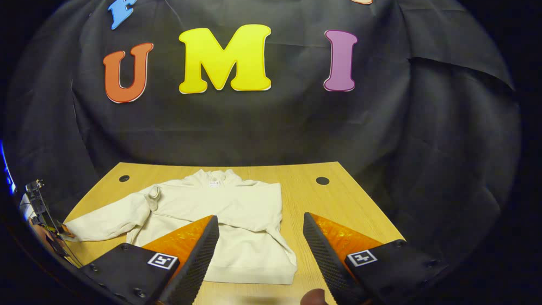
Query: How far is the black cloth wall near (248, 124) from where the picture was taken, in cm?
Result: Approximately 69 cm
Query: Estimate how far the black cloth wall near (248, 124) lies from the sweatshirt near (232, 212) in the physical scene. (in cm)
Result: Approximately 39 cm
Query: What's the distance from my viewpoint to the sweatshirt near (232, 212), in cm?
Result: Approximately 49 cm
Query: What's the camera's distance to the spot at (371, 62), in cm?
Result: Approximately 59 cm
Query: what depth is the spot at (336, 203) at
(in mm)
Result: Approximately 558 mm
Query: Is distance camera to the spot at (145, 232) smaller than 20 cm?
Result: No
